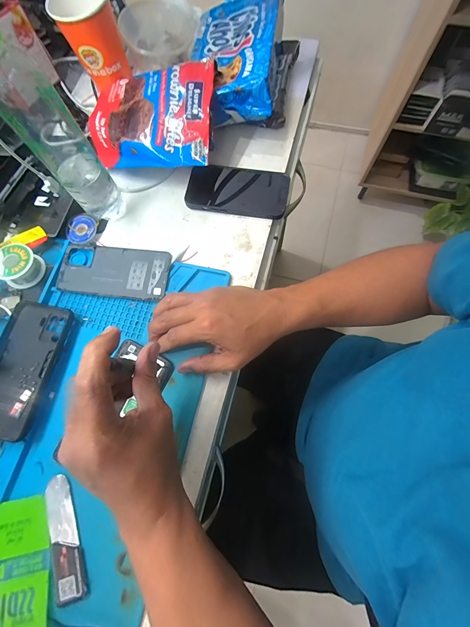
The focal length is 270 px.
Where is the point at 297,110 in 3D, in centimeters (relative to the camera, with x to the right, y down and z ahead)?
(10.2, -33.5, 45.2)

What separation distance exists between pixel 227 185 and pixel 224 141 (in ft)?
0.27

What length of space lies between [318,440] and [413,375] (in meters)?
0.16

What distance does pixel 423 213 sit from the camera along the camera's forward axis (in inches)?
47.72

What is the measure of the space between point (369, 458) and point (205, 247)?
32.3cm

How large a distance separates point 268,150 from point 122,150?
0.22 m

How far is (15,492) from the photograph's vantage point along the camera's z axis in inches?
12.31

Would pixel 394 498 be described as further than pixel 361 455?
No

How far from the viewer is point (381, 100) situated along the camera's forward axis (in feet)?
3.87

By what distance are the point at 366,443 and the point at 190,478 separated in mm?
196

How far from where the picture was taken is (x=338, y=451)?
1.018ft

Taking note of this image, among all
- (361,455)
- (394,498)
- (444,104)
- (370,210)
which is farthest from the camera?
(370,210)

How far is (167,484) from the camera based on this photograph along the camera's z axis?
233mm

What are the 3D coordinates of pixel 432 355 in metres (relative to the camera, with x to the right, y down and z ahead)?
(0.185, 0.039, 0.257)

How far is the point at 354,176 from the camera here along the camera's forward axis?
131.0 cm

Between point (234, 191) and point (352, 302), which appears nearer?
point (352, 302)

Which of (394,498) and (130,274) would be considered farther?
(130,274)

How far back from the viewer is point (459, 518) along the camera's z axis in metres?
0.19

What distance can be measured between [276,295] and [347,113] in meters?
1.40

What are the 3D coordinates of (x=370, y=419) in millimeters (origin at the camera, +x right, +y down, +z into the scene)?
(148, 116, 300)

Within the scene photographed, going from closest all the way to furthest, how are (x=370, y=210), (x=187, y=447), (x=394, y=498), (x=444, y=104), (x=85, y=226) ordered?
(x=394, y=498), (x=187, y=447), (x=85, y=226), (x=444, y=104), (x=370, y=210)

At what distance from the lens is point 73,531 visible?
301 mm

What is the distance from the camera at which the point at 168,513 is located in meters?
0.23
